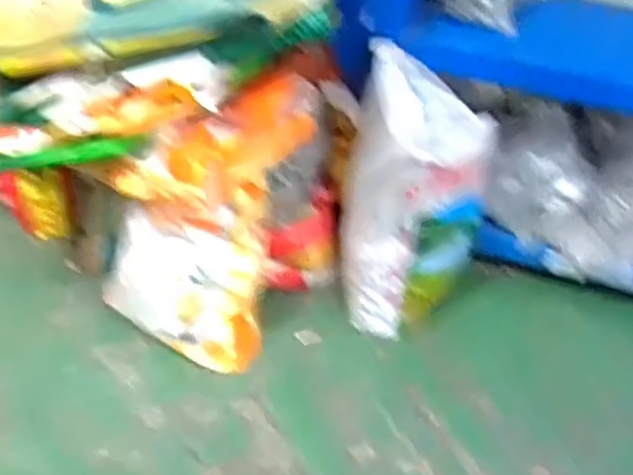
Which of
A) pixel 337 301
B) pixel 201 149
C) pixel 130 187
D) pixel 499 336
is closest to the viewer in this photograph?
pixel 201 149

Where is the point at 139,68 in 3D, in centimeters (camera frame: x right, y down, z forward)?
(-31.2, -29.9, 128.4)

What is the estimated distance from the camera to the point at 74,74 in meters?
1.383

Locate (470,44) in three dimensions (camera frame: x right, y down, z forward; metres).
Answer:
(0.340, -0.424, 1.548)

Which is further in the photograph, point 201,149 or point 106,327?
point 106,327

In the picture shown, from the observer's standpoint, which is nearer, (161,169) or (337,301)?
(161,169)

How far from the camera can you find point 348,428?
4.538ft

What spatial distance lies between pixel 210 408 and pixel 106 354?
0.270m

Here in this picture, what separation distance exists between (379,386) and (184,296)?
423 millimetres

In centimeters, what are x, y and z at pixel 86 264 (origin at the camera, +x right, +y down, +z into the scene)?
(-54.9, 6.5, 172.6)

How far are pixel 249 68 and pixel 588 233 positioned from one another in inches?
32.41

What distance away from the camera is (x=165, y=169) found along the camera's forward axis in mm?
1333

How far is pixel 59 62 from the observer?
1.351 meters

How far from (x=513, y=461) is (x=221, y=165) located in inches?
30.13

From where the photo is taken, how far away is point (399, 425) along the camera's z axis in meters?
1.363

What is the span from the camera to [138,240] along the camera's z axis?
1468 mm

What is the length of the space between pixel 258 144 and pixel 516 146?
2.095 feet

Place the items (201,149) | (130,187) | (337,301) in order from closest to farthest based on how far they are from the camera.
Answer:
(201,149) → (130,187) → (337,301)

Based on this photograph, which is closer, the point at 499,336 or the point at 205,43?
the point at 205,43

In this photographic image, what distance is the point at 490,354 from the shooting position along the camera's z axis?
1.480 meters

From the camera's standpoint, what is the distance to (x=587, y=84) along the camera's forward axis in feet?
5.120

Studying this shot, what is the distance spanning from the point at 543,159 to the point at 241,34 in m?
0.771

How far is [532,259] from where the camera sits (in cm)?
158.7
